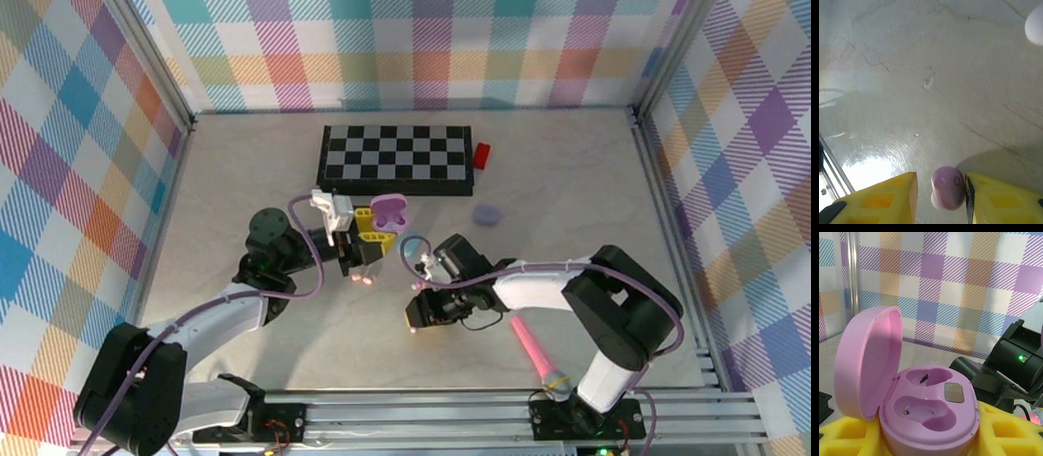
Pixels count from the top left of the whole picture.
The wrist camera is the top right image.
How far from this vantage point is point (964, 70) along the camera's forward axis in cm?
8.4

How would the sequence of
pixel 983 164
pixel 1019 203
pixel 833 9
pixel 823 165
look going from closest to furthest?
pixel 1019 203 → pixel 983 164 → pixel 833 9 → pixel 823 165

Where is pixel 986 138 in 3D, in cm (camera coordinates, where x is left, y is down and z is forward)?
(-2.5, 1.2, 8.2)

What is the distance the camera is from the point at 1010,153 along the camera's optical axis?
0.075 m

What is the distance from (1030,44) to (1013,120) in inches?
1.13

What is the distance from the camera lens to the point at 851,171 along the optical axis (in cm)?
20.5

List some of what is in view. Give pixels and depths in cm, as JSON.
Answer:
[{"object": "lilac earbud", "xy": [948, 188], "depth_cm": 8.9}]

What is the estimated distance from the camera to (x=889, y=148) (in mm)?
141

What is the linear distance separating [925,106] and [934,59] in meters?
0.027

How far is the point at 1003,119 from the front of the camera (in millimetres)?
75

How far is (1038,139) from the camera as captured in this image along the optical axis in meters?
0.067

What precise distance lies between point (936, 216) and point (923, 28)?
4.45 inches

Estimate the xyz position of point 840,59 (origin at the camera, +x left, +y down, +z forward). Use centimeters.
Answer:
(8.5, -5.0, 17.4)

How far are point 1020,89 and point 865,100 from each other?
0.402ft

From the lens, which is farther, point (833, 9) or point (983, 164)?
point (833, 9)

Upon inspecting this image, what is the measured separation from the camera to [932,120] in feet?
0.341

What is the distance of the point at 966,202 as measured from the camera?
0.088 m

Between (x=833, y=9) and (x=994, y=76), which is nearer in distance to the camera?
(x=994, y=76)
